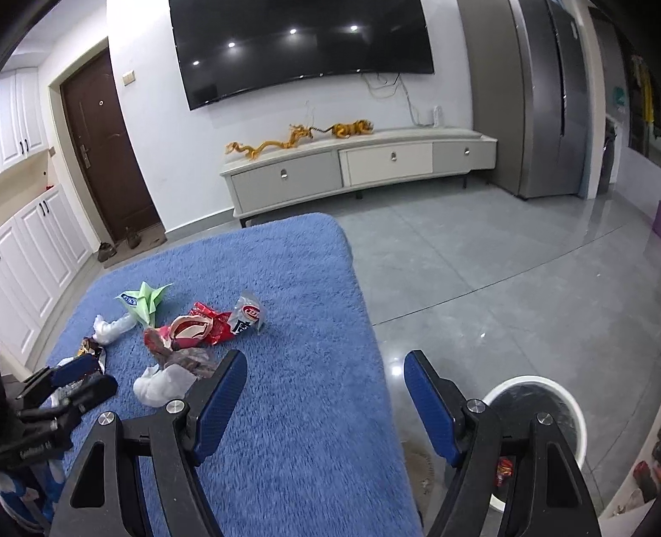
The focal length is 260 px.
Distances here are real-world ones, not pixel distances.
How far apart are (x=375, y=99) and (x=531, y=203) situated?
50.14 inches

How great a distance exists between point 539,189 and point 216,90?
7.110 feet

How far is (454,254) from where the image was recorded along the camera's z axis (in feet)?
3.44

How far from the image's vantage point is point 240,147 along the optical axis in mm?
1301

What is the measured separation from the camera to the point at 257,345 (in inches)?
9.21

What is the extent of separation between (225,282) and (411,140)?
142.9 cm

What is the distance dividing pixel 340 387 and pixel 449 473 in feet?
1.66

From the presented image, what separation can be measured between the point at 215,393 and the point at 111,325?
315 mm

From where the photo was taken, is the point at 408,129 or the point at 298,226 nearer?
the point at 298,226

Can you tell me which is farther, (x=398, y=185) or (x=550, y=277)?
(x=398, y=185)

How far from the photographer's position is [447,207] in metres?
1.40

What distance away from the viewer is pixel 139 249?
1662 millimetres

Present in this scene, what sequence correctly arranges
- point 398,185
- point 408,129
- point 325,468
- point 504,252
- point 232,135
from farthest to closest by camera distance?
point 398,185, point 408,129, point 232,135, point 504,252, point 325,468

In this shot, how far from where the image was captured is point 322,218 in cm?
41.4

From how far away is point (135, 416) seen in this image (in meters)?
0.17

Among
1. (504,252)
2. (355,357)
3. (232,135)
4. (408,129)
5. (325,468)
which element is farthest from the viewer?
(408,129)

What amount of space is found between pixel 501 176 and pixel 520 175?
0.19 meters

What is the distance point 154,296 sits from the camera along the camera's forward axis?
0.28 m

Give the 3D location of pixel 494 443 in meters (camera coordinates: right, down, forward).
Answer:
(0.050, 0.051, 0.053)

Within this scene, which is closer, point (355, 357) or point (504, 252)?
point (355, 357)

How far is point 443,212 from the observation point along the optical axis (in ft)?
4.48

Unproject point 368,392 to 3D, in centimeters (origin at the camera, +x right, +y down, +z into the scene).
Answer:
(3.0, 9.4, 18.1)

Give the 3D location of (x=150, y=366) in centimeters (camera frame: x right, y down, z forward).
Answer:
(-20.1, 10.6, 22.5)
